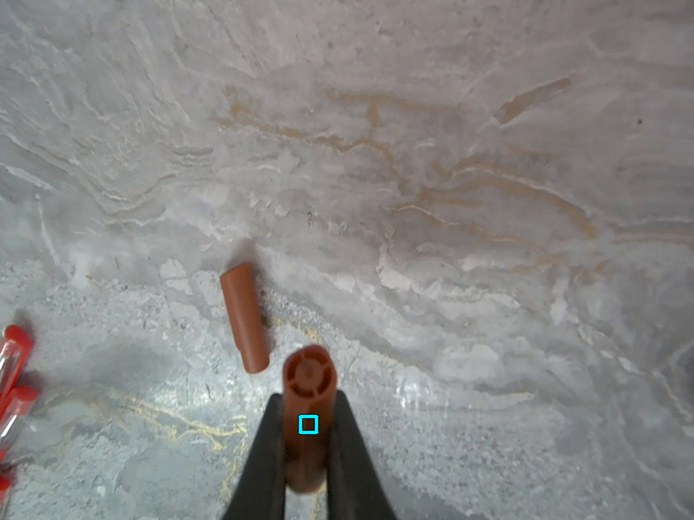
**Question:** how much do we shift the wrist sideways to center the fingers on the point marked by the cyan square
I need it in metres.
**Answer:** 0.002 meters right.

